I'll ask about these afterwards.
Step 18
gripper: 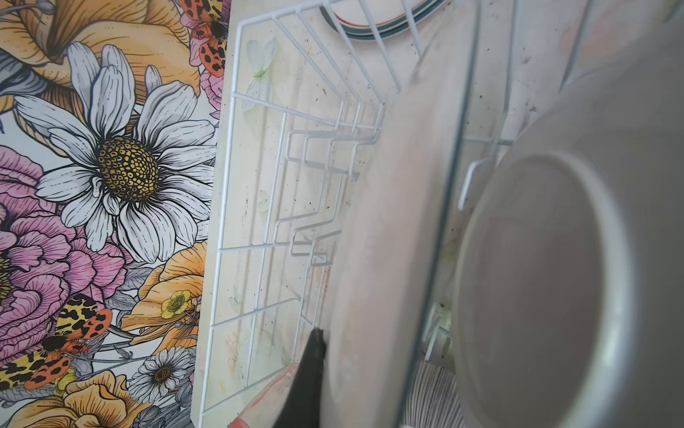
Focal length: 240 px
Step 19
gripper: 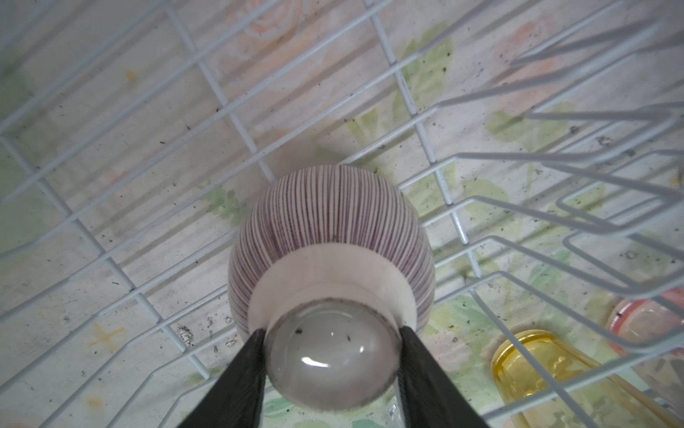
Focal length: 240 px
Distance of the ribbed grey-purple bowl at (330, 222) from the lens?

9.7 centimeters

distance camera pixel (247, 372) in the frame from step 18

43.0 centimeters

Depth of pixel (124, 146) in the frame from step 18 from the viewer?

38.7 centimeters

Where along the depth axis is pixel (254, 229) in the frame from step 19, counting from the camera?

10.5 centimeters

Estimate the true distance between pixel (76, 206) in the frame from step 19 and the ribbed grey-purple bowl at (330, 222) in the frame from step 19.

17.7 centimeters

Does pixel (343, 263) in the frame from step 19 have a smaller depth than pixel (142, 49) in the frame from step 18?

yes

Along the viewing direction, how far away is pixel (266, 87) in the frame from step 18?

36.9 centimeters

